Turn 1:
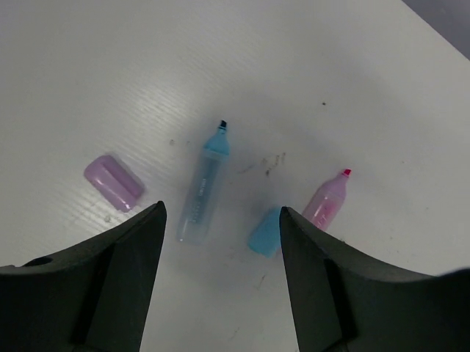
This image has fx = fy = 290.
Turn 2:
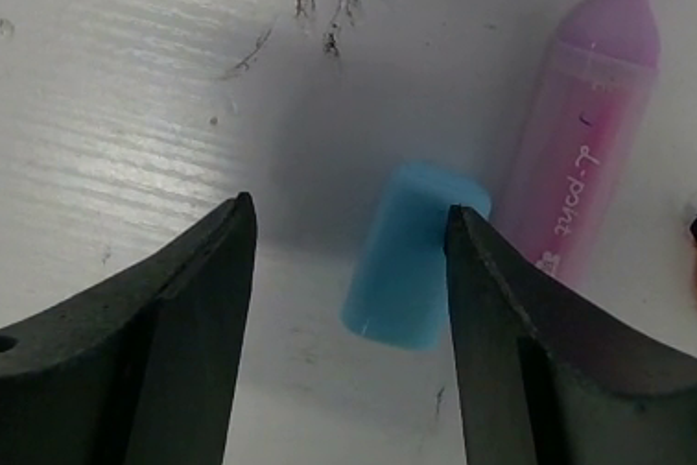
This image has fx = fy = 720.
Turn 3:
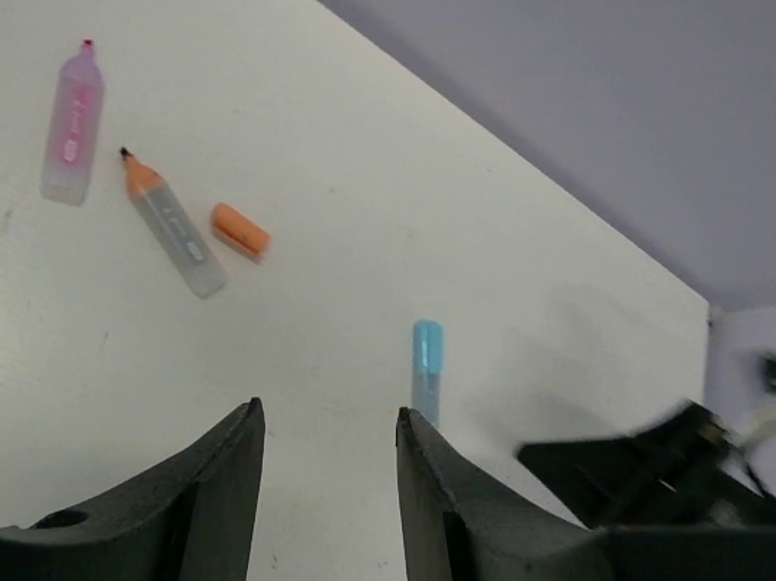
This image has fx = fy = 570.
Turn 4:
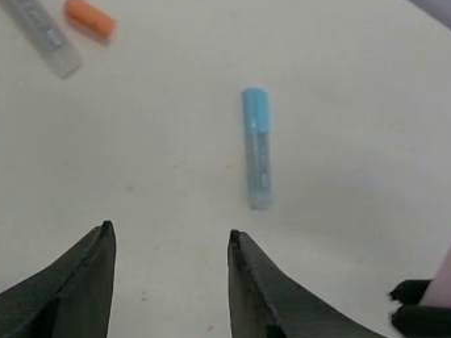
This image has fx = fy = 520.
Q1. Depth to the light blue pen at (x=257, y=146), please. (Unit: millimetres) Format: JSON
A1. {"value_mm": 501}

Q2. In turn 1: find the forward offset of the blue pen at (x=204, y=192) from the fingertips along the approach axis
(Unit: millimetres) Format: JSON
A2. {"value_mm": 62}

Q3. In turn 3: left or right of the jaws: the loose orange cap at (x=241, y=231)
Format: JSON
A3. {"value": "left"}

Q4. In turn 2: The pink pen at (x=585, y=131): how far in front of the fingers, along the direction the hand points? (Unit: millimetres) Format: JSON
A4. {"value_mm": 18}

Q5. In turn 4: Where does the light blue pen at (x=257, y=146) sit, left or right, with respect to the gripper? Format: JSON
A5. {"value": "right"}

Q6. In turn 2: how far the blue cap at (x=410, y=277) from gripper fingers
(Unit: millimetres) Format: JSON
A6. {"value_mm": 22}

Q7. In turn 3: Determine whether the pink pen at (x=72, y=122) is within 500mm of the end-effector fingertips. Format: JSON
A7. {"value": true}

